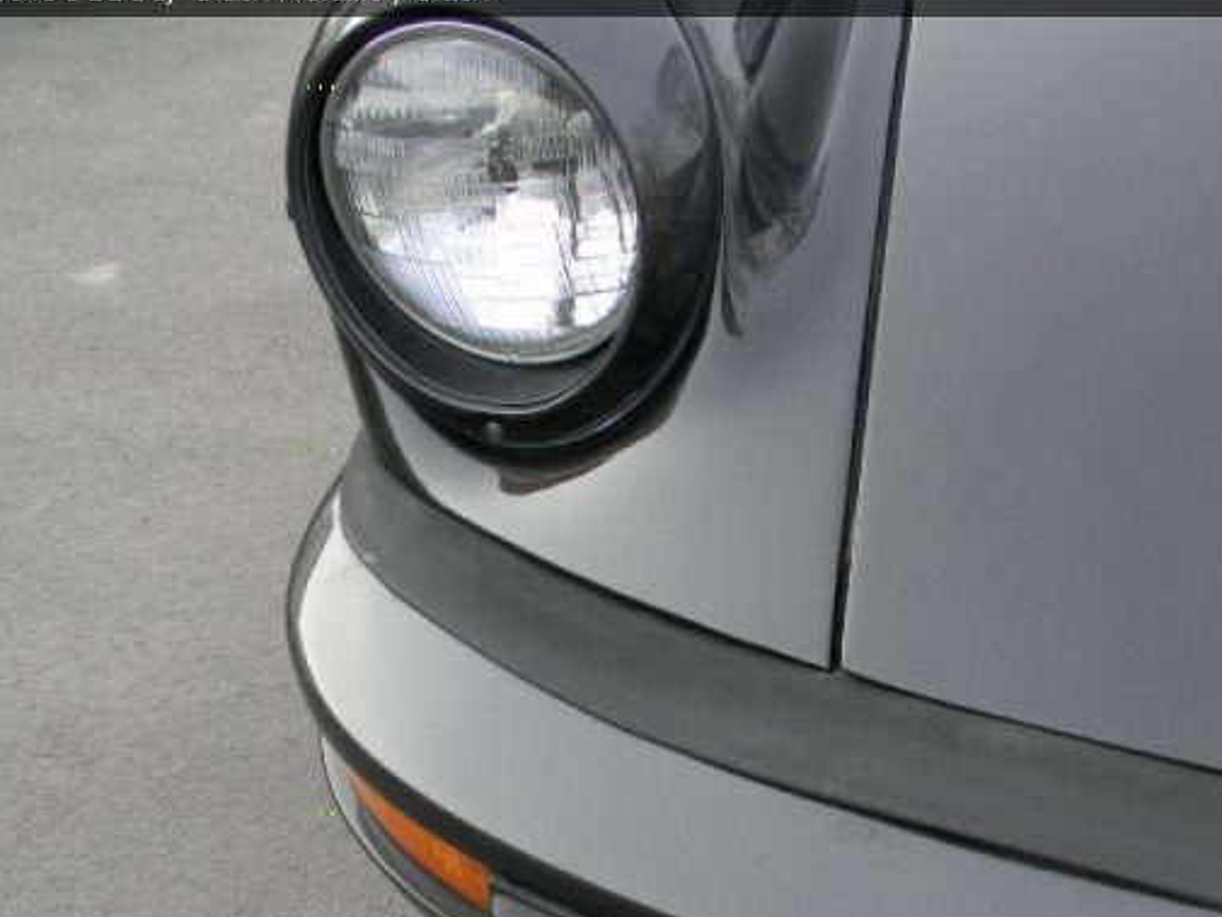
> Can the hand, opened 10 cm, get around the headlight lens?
no
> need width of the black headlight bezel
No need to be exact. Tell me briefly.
Around 22 cm across.
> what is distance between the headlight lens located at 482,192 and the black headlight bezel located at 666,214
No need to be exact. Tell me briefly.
Roughly 10 cm in a straight line.
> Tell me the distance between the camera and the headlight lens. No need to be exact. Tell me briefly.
About 118 cm.
